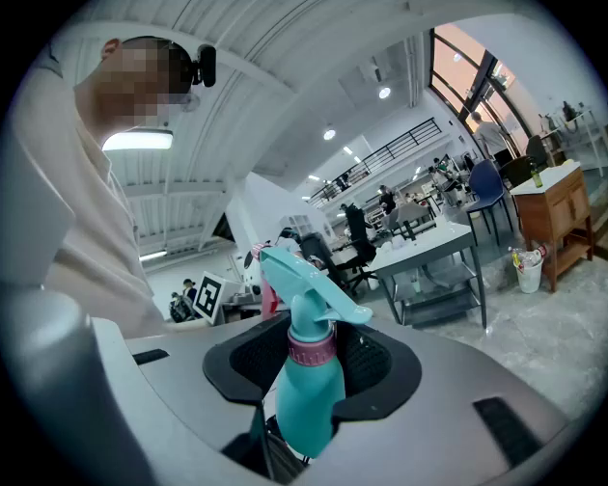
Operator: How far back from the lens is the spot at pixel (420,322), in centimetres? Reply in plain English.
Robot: In this image, the depth of the spot at pixel (420,322) is roughly 88.2 cm.
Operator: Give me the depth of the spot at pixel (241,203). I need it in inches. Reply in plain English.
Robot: From where the picture was taken, the spot at pixel (241,203) is about 82.7 in away.
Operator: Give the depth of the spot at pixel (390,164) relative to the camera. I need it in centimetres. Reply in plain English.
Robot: The spot at pixel (390,164) has a depth from the camera of 516.7 cm.
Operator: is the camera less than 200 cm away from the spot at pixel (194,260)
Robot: No.
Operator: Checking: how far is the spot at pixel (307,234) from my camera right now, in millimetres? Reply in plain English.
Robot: The depth of the spot at pixel (307,234) is 2286 mm.
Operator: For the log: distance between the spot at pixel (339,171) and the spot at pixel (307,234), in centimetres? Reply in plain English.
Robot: Measured in 3D, the distance from the spot at pixel (339,171) to the spot at pixel (307,234) is 702.9 cm.
